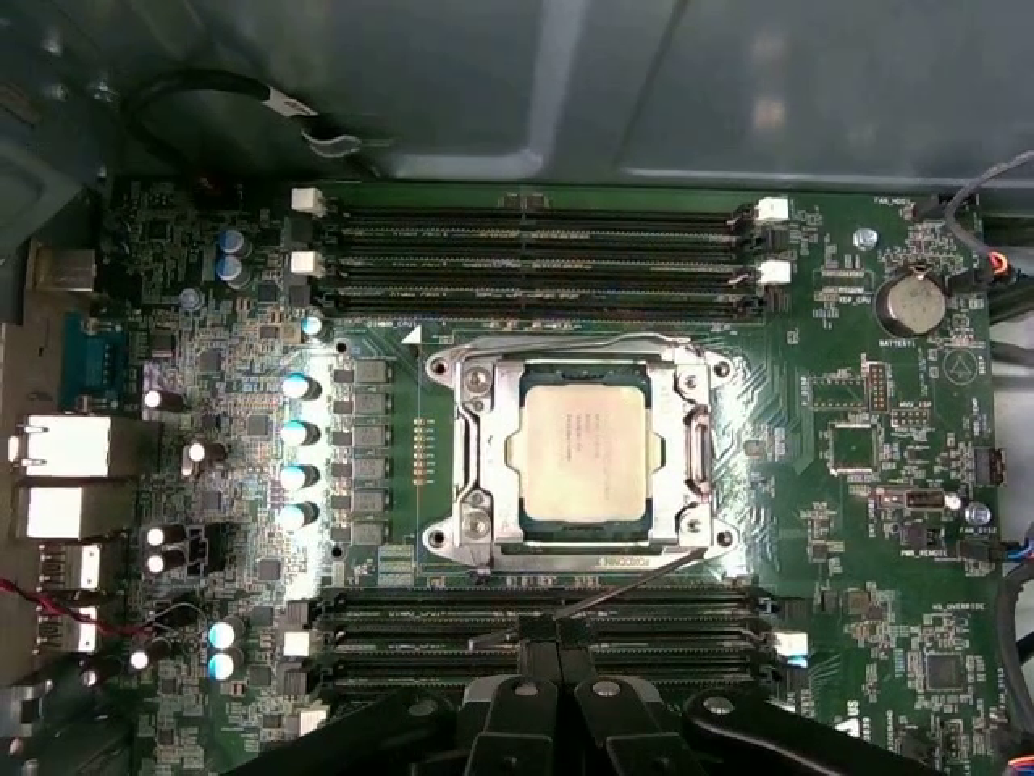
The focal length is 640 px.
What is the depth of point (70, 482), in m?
0.178
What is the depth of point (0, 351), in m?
0.171
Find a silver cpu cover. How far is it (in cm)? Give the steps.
Pixel: (579, 453)
Edges: (455, 455), (712, 451)
Span in pixels = √((712 − 455)² + (455 − 451)²) = 257 px
True span ≈ 8.3 cm
Depth = focal length × true span ÷ span in pixels = 640 × 8.3 ÷ 257 = 20.7 cm
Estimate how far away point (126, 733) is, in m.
0.196
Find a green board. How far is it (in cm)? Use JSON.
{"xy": [842, 413], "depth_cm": 21.6}
